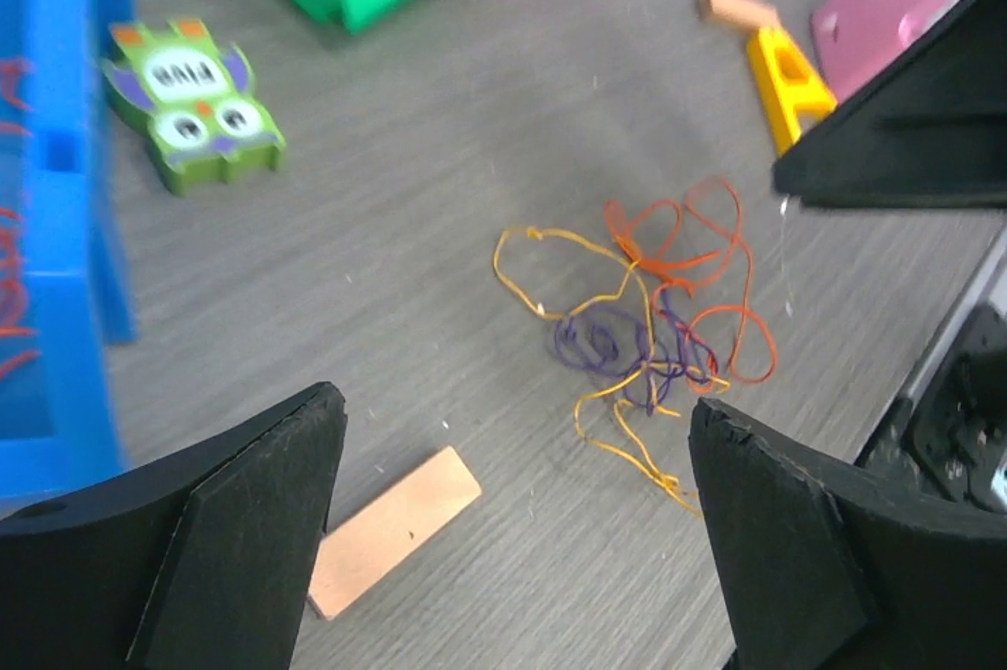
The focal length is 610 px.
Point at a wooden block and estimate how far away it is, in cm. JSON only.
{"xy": [414, 508], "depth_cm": 23.6}
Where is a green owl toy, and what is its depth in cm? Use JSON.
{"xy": [182, 82], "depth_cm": 24.9}
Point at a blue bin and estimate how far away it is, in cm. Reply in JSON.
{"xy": [33, 451], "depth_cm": 15.6}
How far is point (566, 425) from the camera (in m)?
0.29
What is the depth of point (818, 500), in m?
0.08
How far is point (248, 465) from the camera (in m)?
0.10
